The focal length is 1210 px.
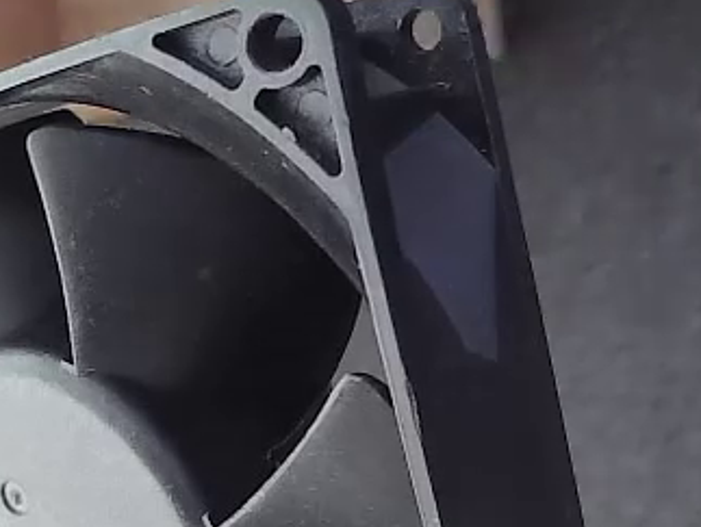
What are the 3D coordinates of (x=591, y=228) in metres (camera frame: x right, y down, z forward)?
(0.058, -0.009, 0.285)

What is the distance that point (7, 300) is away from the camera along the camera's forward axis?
154mm

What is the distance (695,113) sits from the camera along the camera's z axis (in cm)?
26.8

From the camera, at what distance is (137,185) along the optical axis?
14.1 centimetres

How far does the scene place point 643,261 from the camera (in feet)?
0.911

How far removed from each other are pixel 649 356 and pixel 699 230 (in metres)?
0.033

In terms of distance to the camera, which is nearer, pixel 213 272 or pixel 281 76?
pixel 281 76

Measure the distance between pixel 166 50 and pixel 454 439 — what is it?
5.2 centimetres

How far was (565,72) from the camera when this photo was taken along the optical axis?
28.6 cm

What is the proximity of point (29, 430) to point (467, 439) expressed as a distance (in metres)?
0.058

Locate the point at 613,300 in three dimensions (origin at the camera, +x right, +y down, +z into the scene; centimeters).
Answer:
(6.3, 0.9, 28.3)

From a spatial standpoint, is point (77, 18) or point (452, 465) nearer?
point (452, 465)

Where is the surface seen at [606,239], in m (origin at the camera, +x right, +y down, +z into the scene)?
(0.061, -0.006, 0.283)

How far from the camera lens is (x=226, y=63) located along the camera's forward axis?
0.399ft

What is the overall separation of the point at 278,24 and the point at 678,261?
17.5 centimetres

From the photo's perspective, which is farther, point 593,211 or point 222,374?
point 593,211

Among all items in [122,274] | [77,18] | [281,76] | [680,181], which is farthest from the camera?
[77,18]

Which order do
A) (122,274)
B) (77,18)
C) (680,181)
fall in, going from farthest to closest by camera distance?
1. (77,18)
2. (680,181)
3. (122,274)

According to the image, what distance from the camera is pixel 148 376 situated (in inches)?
5.73

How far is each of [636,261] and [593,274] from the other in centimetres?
1.2

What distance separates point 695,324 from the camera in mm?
271

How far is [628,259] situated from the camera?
280 mm
